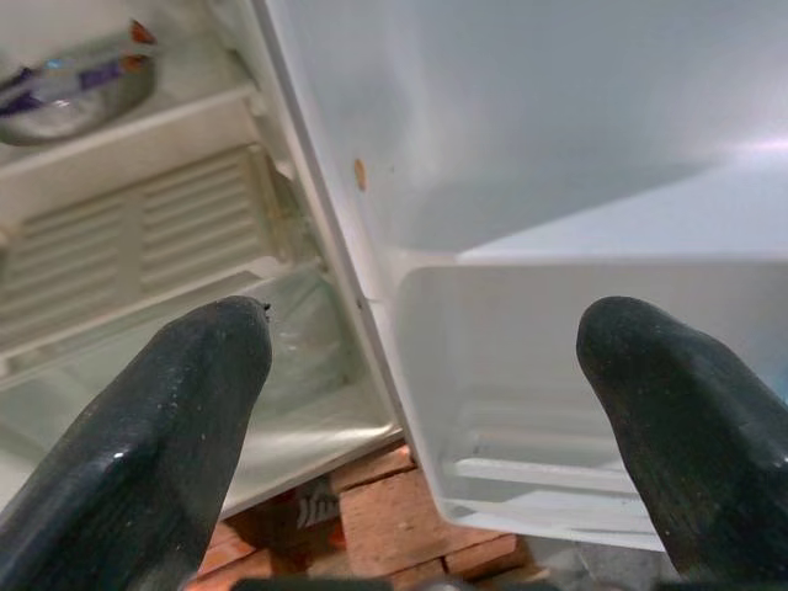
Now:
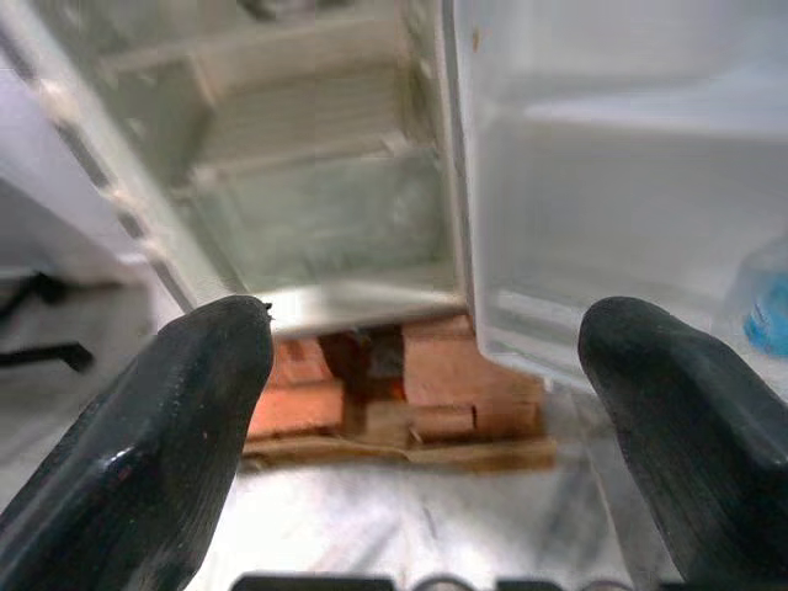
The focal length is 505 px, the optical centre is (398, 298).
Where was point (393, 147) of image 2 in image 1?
[265, 274]
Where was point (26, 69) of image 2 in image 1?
out of view
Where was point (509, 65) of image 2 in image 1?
[413, 188]
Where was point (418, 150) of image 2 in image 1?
[298, 269]
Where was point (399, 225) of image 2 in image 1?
[295, 356]
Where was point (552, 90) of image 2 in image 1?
[486, 215]
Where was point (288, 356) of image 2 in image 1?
hidden
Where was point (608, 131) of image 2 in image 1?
[591, 271]
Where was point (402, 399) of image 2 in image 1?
[346, 550]
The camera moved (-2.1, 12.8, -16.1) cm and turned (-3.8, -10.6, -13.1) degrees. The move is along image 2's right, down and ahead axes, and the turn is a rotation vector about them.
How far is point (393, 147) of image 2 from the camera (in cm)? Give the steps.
Match in image 1: (265, 274)
Lens distortion: small
With the camera's turn undone = (265, 274) rotated by (3.8, 10.6, 13.1) degrees = (372, 223)
Shift in y = 223 - 147 = 76 px
Pixels from centre = 223 - 298 = -75 px
Depth = (focal length · move down - pixels from centre · move ahead) / shift = (505 · 12.8 - (-75) · (-16.1)) / 76 = (6464 - 1207.5) / 76 = 5256.5 / 76 = 69.2 cm
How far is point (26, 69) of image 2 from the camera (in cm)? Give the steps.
Match in image 1: out of view, so can't triangulate
Estimated depth ≈ 48.7 cm
